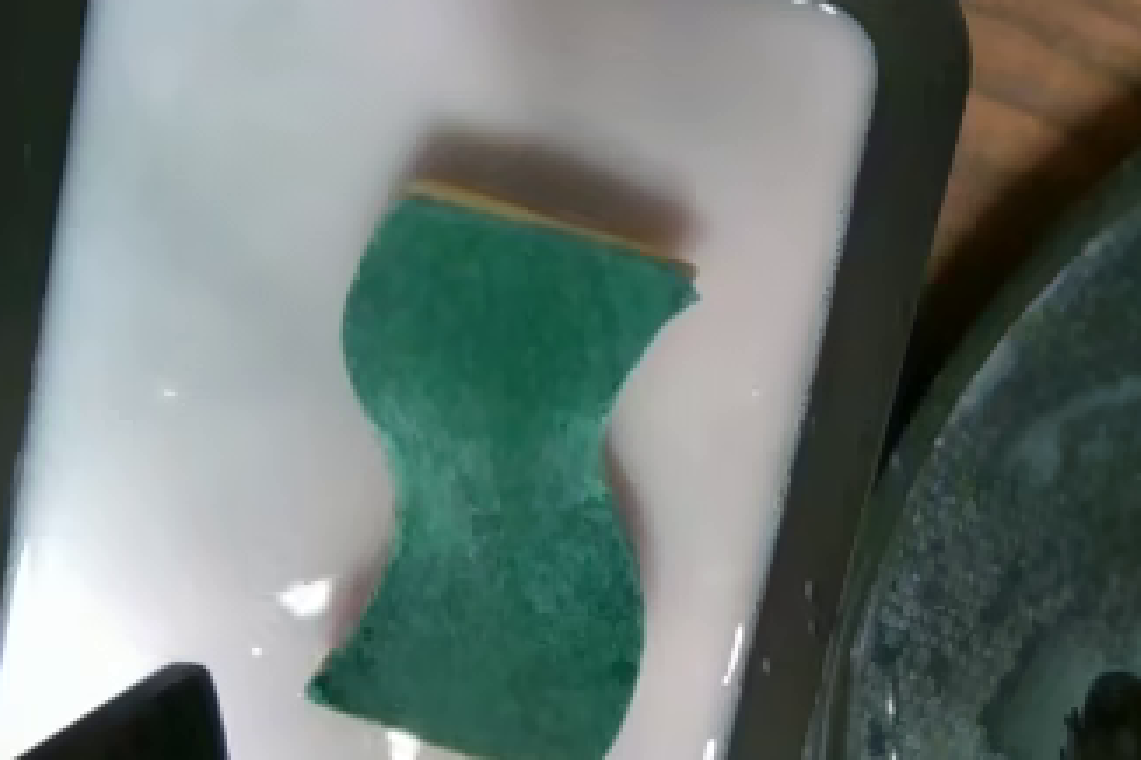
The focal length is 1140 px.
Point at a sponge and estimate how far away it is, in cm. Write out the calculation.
Position in the image: (512, 306)
Endpoints: (455, 752), (530, 214)
Span in the image = sqrt((530 - 455)^2 + (752 - 214)^2) = 543 px
Physical span ≈ 11.5 cm
Distance from the camera = focal length * physical span / span in the image = 1140 * 11.5 / 543 = 24.1 cm
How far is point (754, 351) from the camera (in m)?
0.260
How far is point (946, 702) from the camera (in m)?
0.275
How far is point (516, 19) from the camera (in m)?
0.245
